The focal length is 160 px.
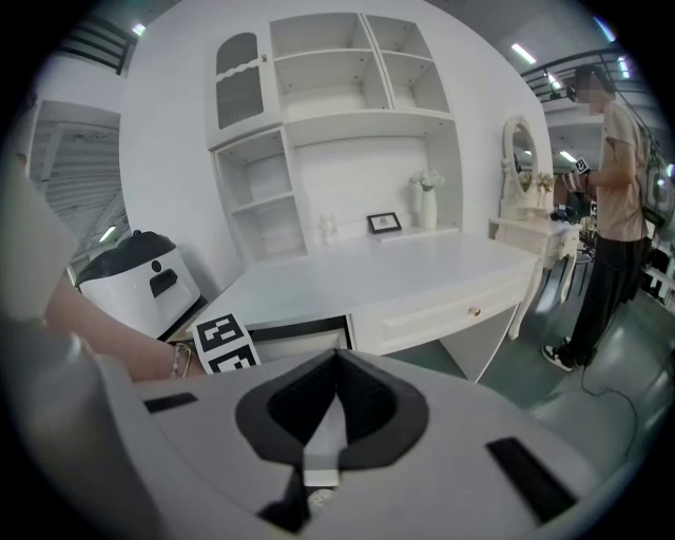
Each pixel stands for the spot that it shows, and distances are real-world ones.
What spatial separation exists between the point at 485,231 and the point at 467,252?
0.81 metres

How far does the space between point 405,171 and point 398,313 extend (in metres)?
0.78

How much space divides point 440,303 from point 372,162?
729 mm

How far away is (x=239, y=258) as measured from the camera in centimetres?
59.6

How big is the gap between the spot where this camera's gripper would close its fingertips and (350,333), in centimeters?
22.4

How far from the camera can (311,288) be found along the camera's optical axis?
36.1 cm

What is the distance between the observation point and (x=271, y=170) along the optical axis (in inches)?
26.03

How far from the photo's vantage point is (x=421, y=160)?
2.296 feet

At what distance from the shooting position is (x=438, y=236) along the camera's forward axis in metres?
0.59

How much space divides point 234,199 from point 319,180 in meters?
0.39

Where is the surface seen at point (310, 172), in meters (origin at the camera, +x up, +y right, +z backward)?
(0.477, -0.140, -0.685)

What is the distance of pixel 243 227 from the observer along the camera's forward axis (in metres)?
0.59

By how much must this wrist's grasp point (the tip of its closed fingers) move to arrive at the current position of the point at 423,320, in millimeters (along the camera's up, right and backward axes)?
(-51, 186, -202)

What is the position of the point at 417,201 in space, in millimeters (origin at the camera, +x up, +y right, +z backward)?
(386, 430, -789)

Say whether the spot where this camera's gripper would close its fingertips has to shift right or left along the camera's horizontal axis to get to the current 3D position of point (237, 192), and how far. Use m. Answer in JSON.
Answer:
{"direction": "left", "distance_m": 0.425}

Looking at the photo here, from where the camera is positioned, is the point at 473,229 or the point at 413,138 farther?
the point at 473,229

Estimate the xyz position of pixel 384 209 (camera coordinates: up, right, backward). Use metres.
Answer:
(0.328, 0.237, -0.790)

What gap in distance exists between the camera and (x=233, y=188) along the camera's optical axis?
0.53 meters

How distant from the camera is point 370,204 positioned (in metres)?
0.77

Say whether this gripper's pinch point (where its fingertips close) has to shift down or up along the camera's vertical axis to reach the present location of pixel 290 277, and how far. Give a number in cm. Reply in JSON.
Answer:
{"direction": "up", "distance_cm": 3.4}

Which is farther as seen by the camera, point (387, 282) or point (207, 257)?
point (207, 257)

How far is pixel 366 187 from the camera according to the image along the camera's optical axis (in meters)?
0.74

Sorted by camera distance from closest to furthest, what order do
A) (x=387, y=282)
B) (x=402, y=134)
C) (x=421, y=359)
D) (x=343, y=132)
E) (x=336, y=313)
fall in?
(x=336, y=313) < (x=387, y=282) < (x=343, y=132) < (x=402, y=134) < (x=421, y=359)

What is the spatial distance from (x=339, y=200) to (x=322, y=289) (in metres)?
0.56

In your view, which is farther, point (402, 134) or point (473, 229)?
point (473, 229)

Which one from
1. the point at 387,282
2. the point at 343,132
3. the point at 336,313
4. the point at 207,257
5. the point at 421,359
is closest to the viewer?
the point at 336,313

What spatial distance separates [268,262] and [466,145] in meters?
1.27
